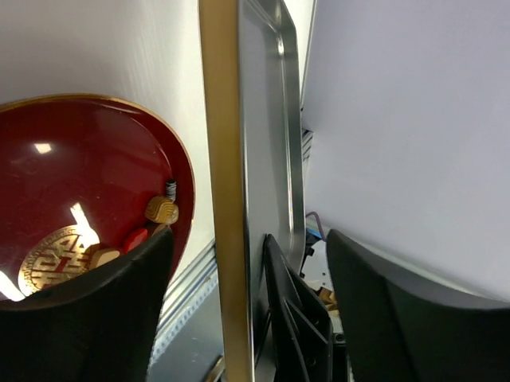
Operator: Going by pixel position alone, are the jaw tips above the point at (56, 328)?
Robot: yes
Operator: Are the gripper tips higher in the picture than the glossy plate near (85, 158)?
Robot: no
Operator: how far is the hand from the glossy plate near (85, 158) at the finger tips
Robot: about 17.8 cm
